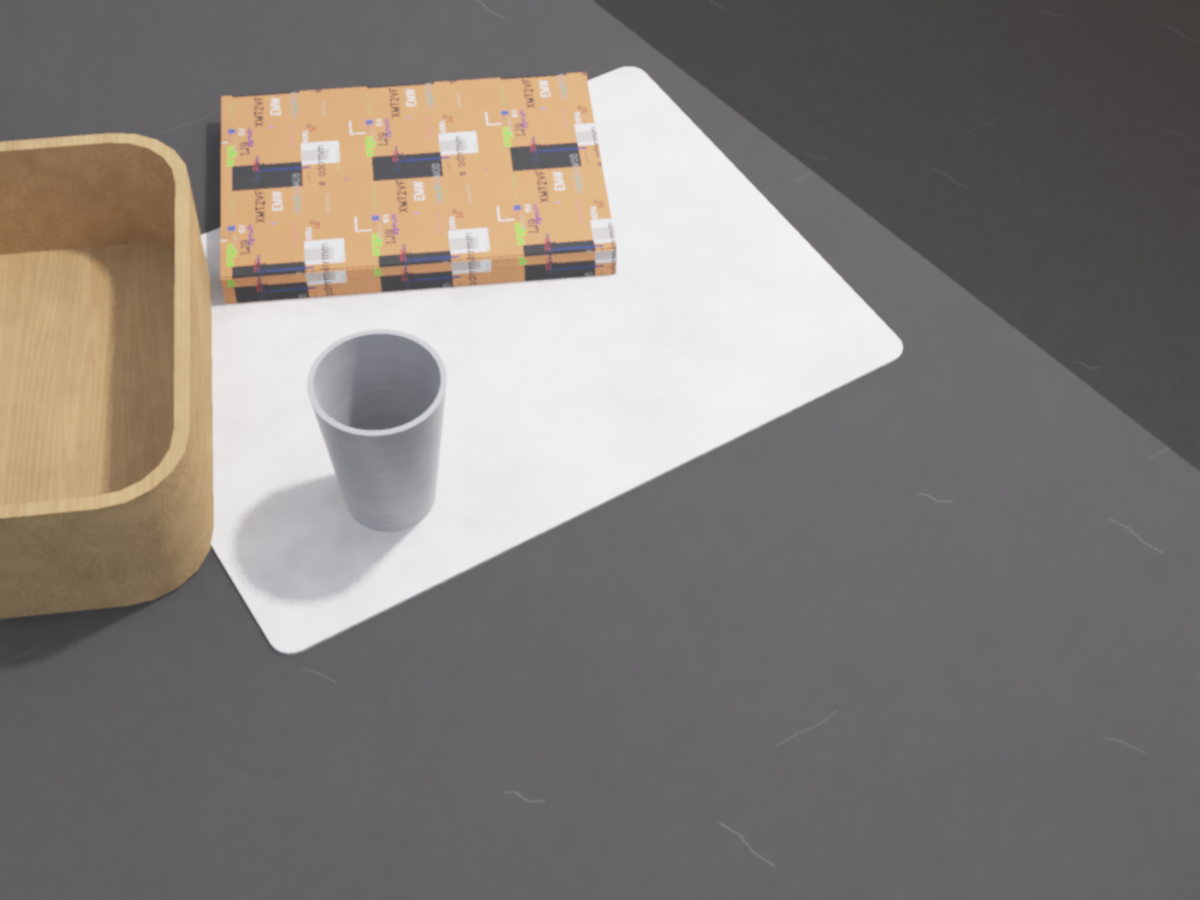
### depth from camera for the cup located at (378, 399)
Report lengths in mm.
971

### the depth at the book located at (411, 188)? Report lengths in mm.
1107

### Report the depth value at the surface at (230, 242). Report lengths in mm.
1077

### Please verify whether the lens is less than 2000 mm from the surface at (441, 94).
Yes

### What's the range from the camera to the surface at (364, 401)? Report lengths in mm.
969

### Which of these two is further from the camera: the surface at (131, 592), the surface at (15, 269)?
surface at (15, 269)

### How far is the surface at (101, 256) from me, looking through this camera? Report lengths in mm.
1094

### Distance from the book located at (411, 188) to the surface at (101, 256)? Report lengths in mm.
186

